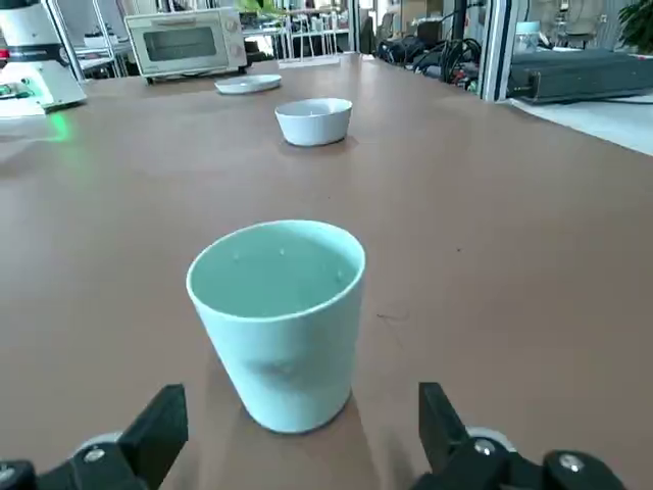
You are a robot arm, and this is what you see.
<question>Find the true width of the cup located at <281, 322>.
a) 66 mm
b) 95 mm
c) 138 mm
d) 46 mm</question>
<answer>a</answer>
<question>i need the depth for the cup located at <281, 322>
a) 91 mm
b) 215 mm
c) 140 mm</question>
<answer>c</answer>
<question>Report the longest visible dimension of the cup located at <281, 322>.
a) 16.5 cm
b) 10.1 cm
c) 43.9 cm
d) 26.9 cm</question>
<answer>b</answer>
